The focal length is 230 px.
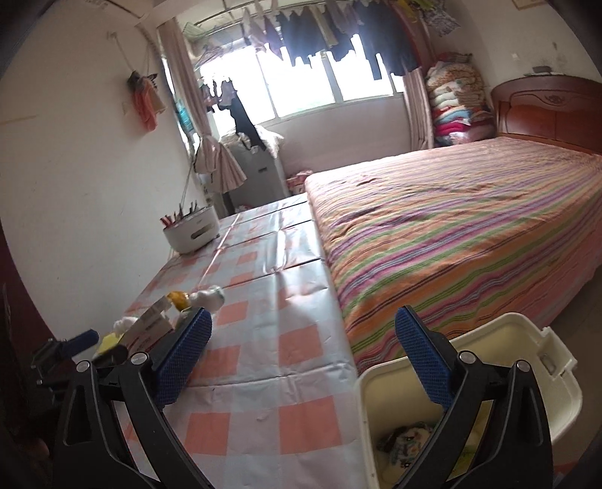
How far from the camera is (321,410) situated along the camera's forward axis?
17.9cm

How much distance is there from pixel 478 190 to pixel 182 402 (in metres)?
0.796

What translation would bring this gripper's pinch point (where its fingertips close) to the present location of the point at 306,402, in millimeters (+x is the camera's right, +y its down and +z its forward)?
(3, 118, 63)

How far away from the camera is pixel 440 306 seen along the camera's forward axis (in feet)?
0.960

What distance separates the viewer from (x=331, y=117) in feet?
7.929

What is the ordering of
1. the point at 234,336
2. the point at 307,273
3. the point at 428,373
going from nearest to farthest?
the point at 428,373, the point at 234,336, the point at 307,273

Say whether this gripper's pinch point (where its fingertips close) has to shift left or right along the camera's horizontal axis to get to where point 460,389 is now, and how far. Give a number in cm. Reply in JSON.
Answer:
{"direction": "right", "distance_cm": 4.6}

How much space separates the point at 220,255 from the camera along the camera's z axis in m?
0.659

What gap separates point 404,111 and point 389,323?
297.6 centimetres

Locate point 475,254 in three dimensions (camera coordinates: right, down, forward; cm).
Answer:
(28.0, 1.3, 29.9)

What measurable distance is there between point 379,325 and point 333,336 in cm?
7.3

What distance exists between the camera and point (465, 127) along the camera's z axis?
166.7 centimetres

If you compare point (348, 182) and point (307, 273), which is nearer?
point (307, 273)

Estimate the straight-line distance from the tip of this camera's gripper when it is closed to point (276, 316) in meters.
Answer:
0.222

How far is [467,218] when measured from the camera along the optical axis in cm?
38.6

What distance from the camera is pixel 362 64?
2117 millimetres

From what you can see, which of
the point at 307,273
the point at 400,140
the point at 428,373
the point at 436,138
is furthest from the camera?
the point at 400,140

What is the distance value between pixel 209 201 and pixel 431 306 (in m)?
1.796

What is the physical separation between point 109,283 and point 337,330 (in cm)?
84.9

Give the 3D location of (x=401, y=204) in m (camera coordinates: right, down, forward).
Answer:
(0.255, -0.110, 0.551)

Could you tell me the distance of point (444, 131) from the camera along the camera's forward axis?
2.020 meters

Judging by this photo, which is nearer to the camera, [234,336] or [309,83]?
[234,336]

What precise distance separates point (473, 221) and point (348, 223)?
302 millimetres

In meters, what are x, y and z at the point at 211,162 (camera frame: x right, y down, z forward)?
(-0.709, -0.653, 1.619)

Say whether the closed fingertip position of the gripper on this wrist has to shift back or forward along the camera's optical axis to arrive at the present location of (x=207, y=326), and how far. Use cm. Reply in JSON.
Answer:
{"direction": "back", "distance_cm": 2.7}

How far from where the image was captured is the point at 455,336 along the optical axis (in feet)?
1.008
